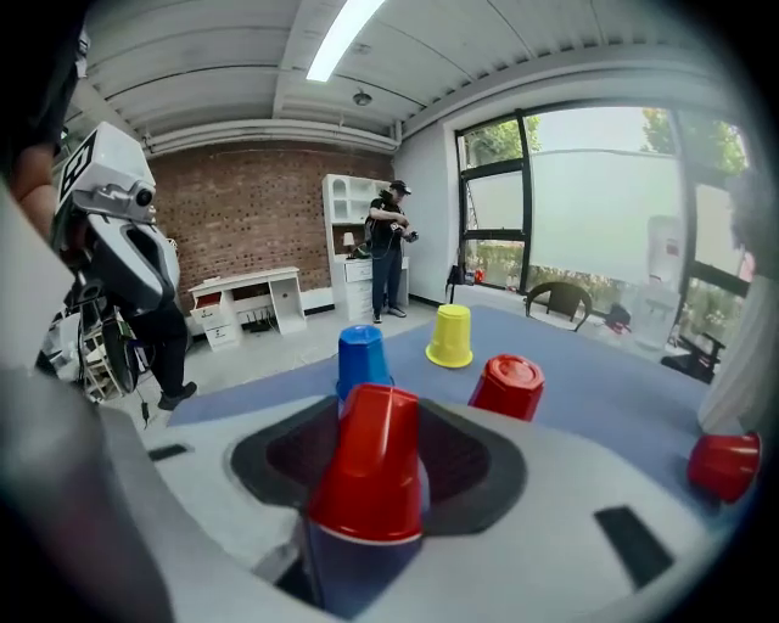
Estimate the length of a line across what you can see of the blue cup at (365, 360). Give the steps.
Actual span ≈ 5.1 cm
Endpoints: (339, 367), (385, 356)
Span in pixels = √((385 - 339)² + (367 - 356)²) = 47 px
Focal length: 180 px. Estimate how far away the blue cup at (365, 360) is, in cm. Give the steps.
Distance = focal length · actual span / span in pixels = 180 · 5.1 / 47 = 19.5 cm
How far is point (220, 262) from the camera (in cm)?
186.2
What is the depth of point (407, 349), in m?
0.309
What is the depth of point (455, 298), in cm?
237.6
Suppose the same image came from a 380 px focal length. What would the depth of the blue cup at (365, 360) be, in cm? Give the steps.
Distance = focal length · actual span / span in pixels = 380 · 5.1 / 47 = 41.2 cm
